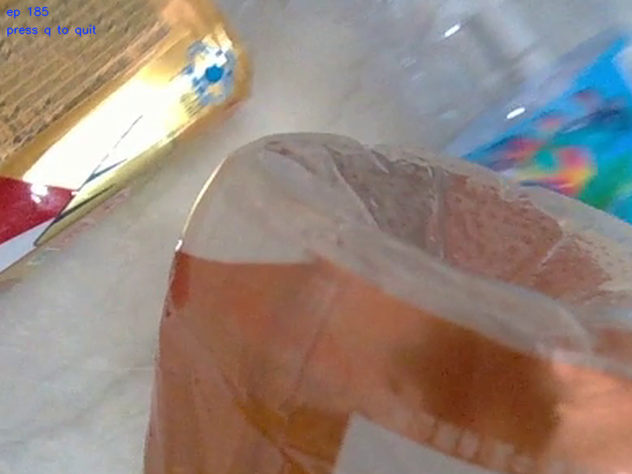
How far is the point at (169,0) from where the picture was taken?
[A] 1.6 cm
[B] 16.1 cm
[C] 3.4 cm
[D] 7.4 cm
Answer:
B
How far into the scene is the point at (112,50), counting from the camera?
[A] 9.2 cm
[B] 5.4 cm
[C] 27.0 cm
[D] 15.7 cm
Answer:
D
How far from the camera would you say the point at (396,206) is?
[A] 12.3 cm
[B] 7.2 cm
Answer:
B
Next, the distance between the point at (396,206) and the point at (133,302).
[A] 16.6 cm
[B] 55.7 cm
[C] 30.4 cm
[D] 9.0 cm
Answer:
A
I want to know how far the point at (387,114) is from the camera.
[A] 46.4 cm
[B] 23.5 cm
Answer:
B
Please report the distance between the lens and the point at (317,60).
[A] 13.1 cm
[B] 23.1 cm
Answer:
B
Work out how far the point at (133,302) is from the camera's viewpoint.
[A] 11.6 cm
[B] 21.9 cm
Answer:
B
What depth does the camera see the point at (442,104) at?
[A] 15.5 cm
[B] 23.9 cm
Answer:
B
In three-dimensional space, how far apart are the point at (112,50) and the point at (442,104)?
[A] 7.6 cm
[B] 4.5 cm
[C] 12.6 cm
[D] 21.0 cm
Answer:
C
